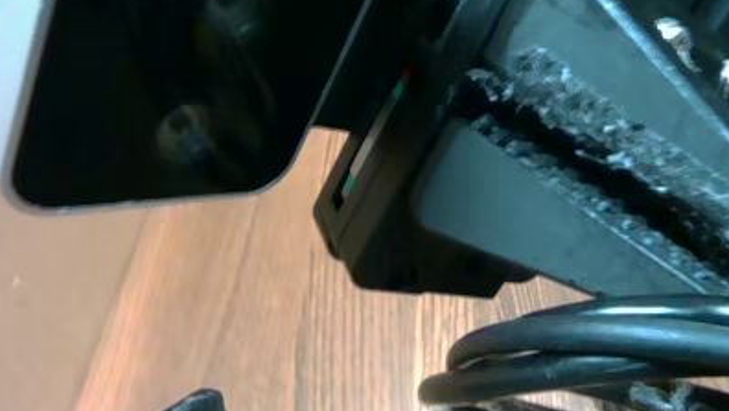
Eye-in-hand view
Operator: The point at column 321, row 249: more than 130 cm from the lens or not? Return JSON.
Robot: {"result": false}
Operator: camera to the point at column 26, row 408 distance pls
Use cm. Return JSON.
Robot: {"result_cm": 61.4}
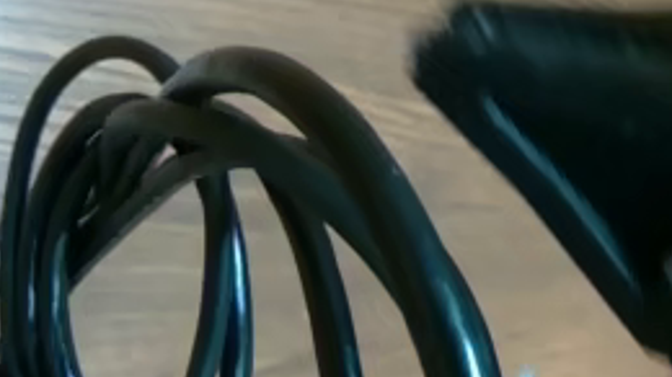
Operator: The point at column 324, row 47: more than 100 cm from the lens or not? Return JSON.
Robot: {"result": false}
Operator: camera to the point at column 466, row 166 distance pls
Use cm. Return JSON.
Robot: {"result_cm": 60.9}
